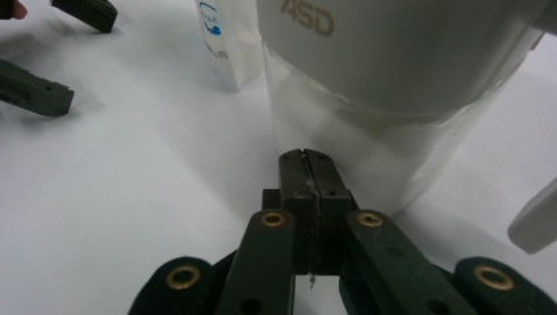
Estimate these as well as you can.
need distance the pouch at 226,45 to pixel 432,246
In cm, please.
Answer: 14.1 centimeters
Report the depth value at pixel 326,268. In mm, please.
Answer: 80 millimeters
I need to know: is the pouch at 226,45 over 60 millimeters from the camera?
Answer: Yes
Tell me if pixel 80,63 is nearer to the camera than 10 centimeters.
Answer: No
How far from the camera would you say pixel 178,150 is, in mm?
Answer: 156 millimeters
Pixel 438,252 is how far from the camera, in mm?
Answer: 115 millimeters
